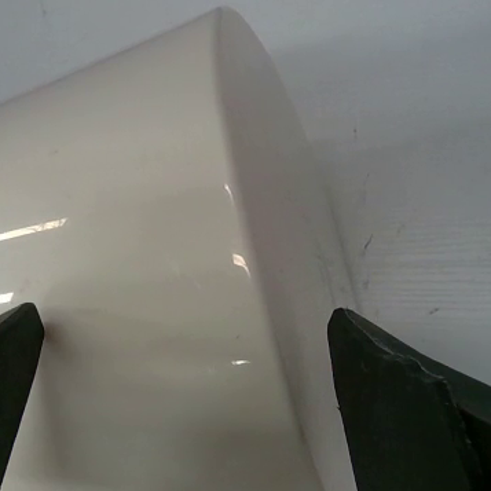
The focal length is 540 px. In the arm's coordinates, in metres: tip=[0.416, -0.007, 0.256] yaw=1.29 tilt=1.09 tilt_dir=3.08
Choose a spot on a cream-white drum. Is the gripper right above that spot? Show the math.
Cream-white drum: pixel (112, 334)
Going straight down, the gripper lands at: (184, 318)
Offset right in the image ≈ -0.015 m
Offset up in the image ≈ -0.004 m
Image right, in the arm's axes = (cos(yaw), sin(yaw)) = (cos(1.29), sin(1.29)) = (0.277, 0.961)
Image up, in the arm's axes = (-sin(yaw), cos(yaw)) = (-0.961, 0.277)
Move = offset right × image right + offset up × image up = -0.015 × (0.277, 0.961) + (-0.004) × (-0.961, 0.277) = (0.000, -0.016) m
Target = tip + move = (0.416, -0.007) + (0.000, -0.016) = (0.416, -0.023) m
Distance to move = √(0.000² + (-0.016)²) = 0.016 m
Lined up (within 0.02 m)? 0.016 < 0.02, so yes
